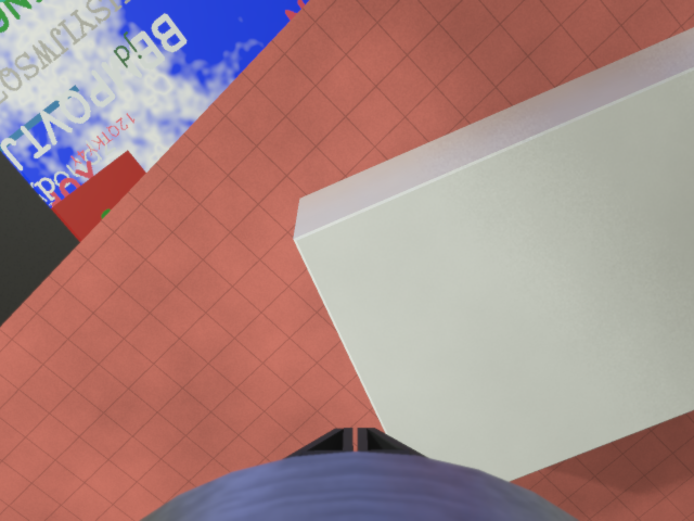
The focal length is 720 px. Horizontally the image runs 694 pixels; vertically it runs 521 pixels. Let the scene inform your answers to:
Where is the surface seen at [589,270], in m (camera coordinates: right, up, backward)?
(0.081, -0.003, -0.241)

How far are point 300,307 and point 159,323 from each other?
0.199 feet

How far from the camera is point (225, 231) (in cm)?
29.9

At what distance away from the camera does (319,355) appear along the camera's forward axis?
0.316 metres

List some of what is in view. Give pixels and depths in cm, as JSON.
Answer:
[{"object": "box", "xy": [585, 251], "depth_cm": 23.9}]

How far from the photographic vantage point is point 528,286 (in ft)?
0.794

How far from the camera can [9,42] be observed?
27.6cm

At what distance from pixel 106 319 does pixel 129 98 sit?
3.69 inches

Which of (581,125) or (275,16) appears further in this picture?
(275,16)

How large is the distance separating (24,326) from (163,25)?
139 millimetres

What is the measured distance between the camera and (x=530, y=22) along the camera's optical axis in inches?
10.94

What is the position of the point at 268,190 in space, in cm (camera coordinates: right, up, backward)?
(-3.2, 2.8, -29.4)

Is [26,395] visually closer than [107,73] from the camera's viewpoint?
No

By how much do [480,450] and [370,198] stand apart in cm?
10.0

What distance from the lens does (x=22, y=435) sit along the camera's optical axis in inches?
12.75

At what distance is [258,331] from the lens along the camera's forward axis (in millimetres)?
312

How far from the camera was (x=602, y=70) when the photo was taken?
0.910 ft

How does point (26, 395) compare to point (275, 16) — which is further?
point (26, 395)
